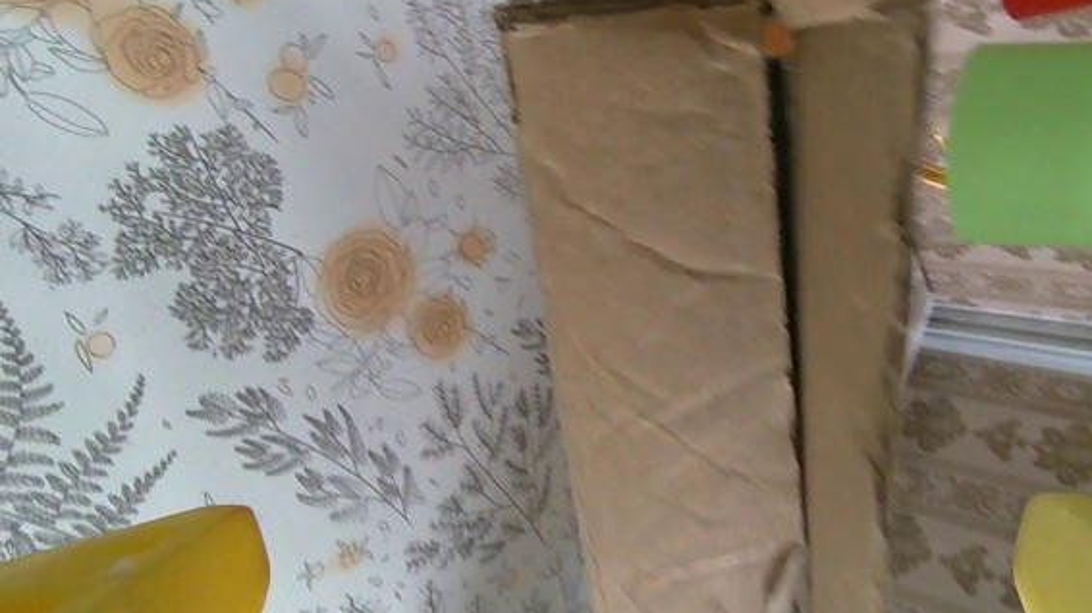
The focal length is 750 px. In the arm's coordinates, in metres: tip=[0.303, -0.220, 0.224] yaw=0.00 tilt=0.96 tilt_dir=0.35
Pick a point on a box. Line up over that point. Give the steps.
Box: at (718, 187)
Going straight down, the gripper lands at: (65, 319)
Error right in the picture ≈ 0.049 m
Error up in the picture ≈ 0.040 m
Picture right, in the arm's axes = (cos(yaw), sin(yaw)) = (cos(0.00), sin(0.00)) = (1.000, 0.000)
Picture up, in the arm's axes = (-sin(yaw), cos(yaw)) = (0.000, 1.000)
Move = error right × picture right + error up × picture up = 0.049 × (1.000, 0.000) + 0.040 × (0.000, 1.000) = (0.049, 0.040) m
New position = tip + move = (0.303, -0.220) + (0.049, 0.040) = (0.352, -0.180) m
Length of the move = √(0.049² + 0.040²) = 0.063 m
Lined up before the move (within 0.02 m)? 0.063 ≥ 0.02, so no
